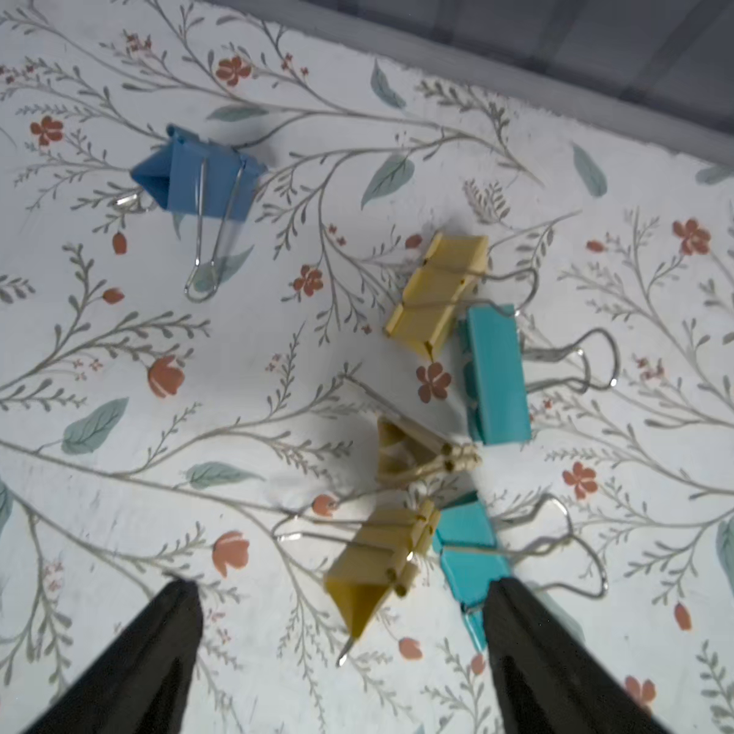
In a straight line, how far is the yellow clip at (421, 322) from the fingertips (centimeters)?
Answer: 10.7
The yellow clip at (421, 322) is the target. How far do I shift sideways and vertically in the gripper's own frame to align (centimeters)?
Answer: right 3.5, up 2.6
